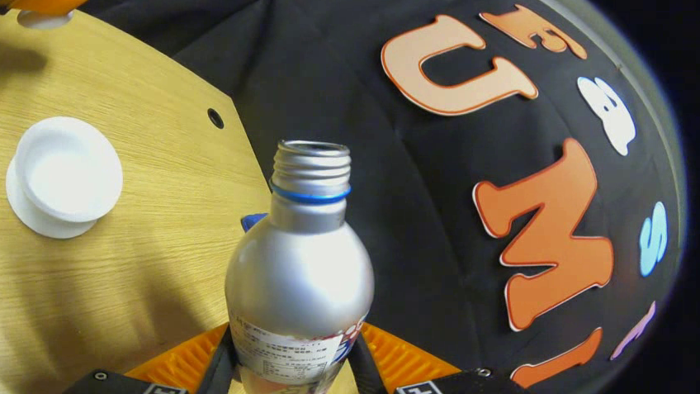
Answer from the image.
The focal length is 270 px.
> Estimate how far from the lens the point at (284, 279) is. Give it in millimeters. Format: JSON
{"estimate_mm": 79}
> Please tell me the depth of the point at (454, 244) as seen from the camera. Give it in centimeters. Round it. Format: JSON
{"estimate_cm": 45}
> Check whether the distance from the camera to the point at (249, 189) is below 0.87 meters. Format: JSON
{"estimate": true}
